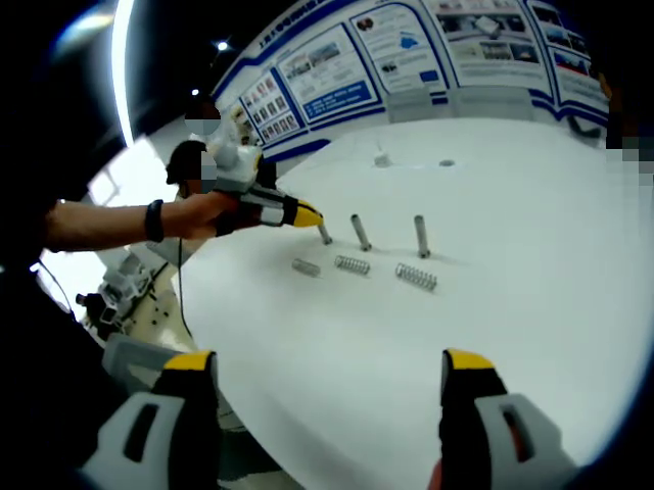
The range offset of the spot at column 464, row 241 beyond the spot at column 373, row 404 is 0.090 meters.
Seen from the camera, of the spot at column 319, row 126 and the spot at column 246, row 149 the further one is the spot at column 319, row 126.
From the viewpoint of this photo, the spot at column 318, row 129 is 2.546 meters away.
Weighing the spot at column 450, row 324 against the spot at column 188, row 212 for camera distance, the nearer is the spot at column 450, row 324.
